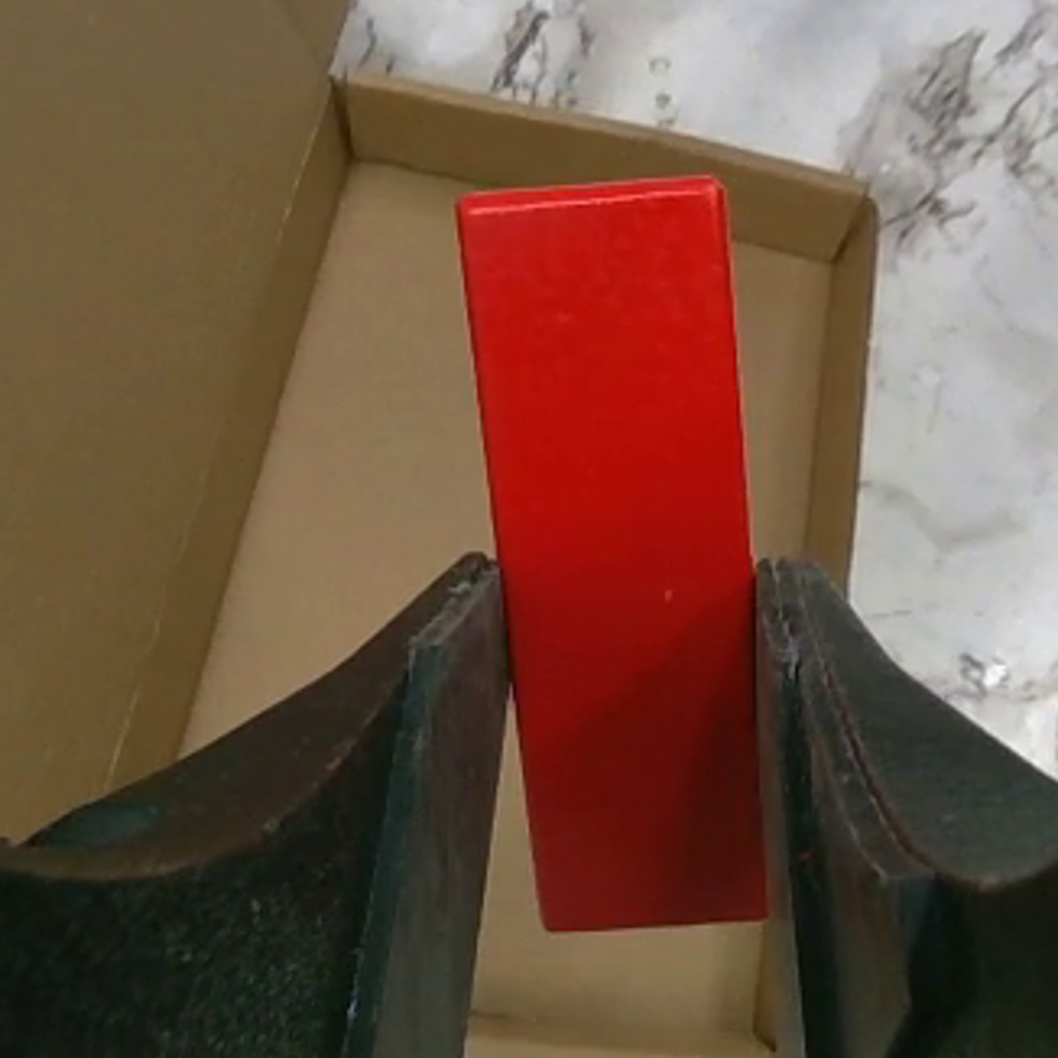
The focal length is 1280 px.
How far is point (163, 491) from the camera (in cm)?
24.0
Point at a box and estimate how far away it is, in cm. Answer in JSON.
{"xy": [17, 186], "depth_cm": 19.6}
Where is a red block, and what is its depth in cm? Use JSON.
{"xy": [602, 283], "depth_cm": 13.1}
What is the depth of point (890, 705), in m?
0.097
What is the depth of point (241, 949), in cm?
6.1
